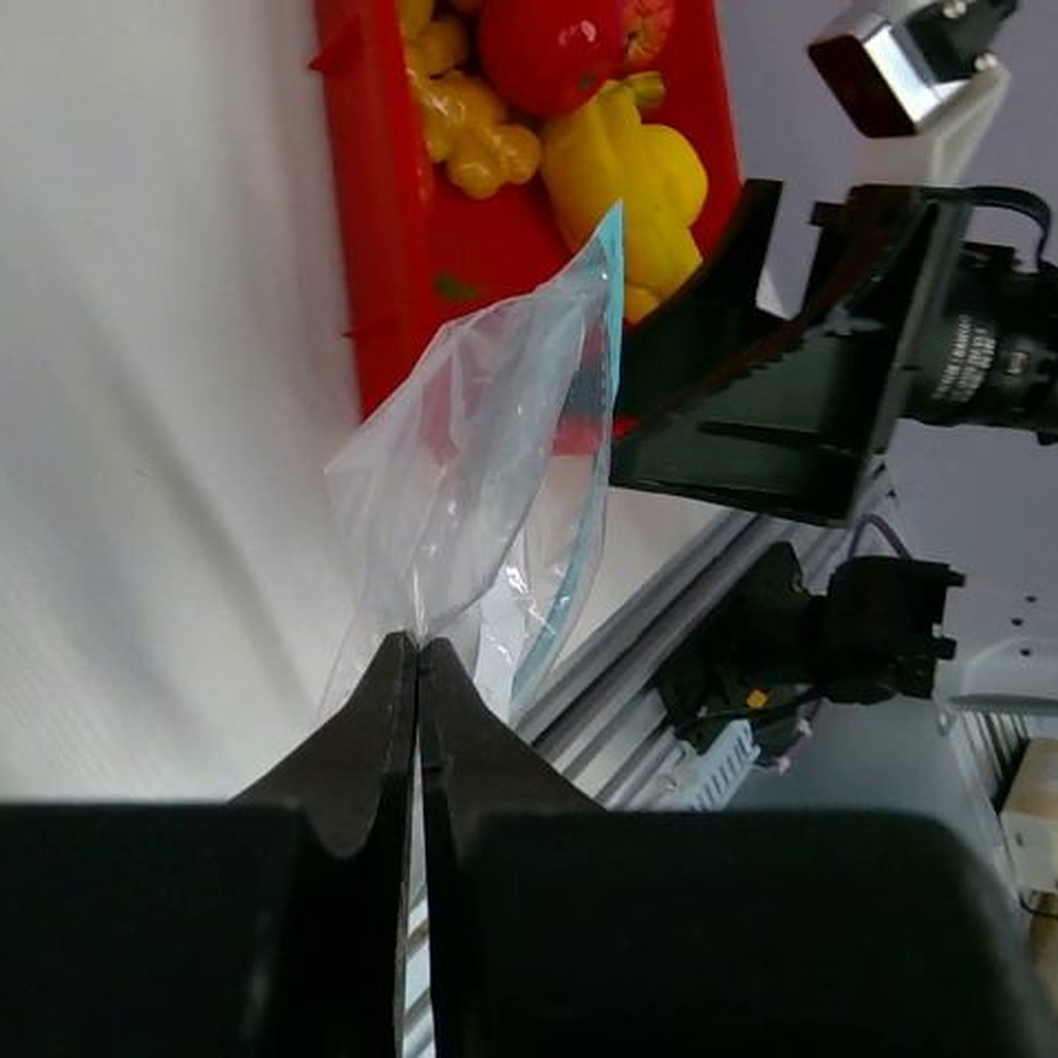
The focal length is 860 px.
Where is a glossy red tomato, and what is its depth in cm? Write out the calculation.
Position in the image: (549, 54)
Edges: (481, 58), (620, 58)
Span in pixels = 620 - 481 = 139 px
Real span ≈ 7.8 cm
Depth = focal length · real span / span in pixels = 860 · 7.8 / 139 = 48.3 cm
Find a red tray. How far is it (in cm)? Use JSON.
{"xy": [413, 276], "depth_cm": 38.7}
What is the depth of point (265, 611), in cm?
41.0
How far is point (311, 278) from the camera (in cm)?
44.5
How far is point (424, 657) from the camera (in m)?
0.13
